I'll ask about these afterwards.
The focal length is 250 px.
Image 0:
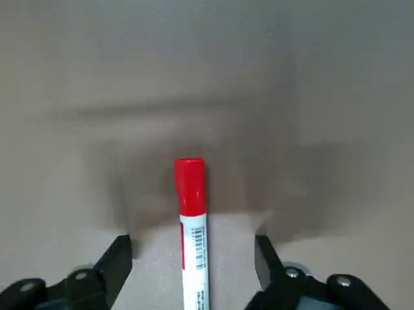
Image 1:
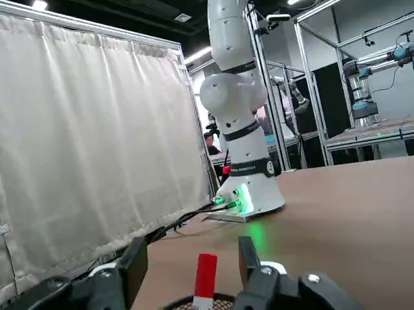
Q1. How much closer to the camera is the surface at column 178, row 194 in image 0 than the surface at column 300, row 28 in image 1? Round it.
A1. 171 centimetres

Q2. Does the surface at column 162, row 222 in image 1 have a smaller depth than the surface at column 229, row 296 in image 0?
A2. No

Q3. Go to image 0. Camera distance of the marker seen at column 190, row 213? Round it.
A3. 13 centimetres

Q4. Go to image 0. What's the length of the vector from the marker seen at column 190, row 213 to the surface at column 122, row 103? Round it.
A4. 7 centimetres

